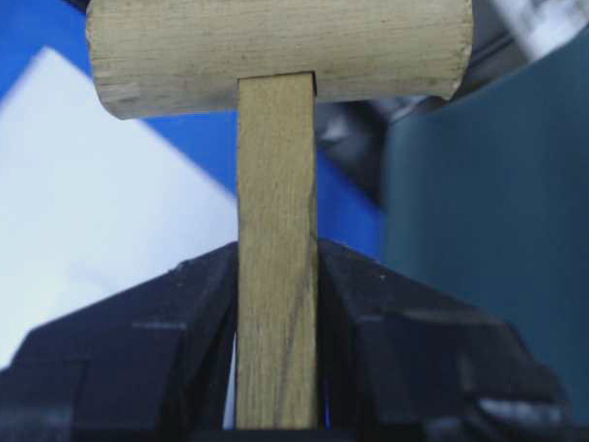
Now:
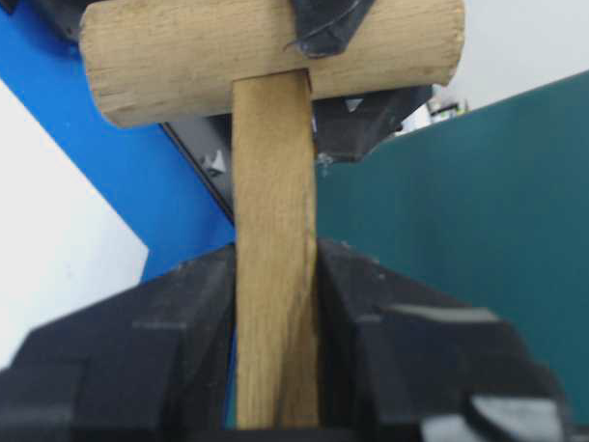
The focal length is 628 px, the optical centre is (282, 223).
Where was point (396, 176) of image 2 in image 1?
[526, 108]
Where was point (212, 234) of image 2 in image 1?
[335, 203]
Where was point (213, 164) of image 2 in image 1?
[326, 132]
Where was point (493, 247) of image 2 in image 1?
out of view
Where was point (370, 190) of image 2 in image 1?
[499, 129]
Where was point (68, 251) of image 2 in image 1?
[183, 242]
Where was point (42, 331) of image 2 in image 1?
on the gripper
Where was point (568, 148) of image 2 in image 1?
out of view
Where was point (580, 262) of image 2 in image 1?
out of view
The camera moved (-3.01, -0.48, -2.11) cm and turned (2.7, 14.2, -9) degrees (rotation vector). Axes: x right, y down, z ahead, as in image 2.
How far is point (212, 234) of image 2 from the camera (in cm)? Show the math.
Match in image 1: (335, 203)
Lens distortion: small
Without the rotation = (335, 203) rotated by (-2.7, -14.2, 9) degrees = (179, 229)
Parallax in x = 179 - 212 = -33 px
Pixels from centre = 179 - 282 = -103 px
Depth = (focal length * move right - pixels from centre * move ahead) / parallax = (628 * (-3.01) - (-103) * (-2.11)) / (-33) = (-1890.28 - 217.33) / (-33) = -2107.61 / (-33) = 63.9 cm
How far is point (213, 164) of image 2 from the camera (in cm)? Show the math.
Match in image 1: (326, 132)
Lens distortion: small
Without the rotation = (326, 132) rotated by (-2.7, -14.2, 9) degrees = (181, 157)
Parallax in x = 181 - 213 = -32 px
Pixels from centre = 181 - 282 = -101 px
Depth = (focal length * move right - pixels from centre * move ahead) / parallax = (628 * (-3.01) - (-101) * (-2.11)) / (-32) = (-1890.28 - 213.11) / (-32) = -2103.39 / (-32) = 65.7 cm
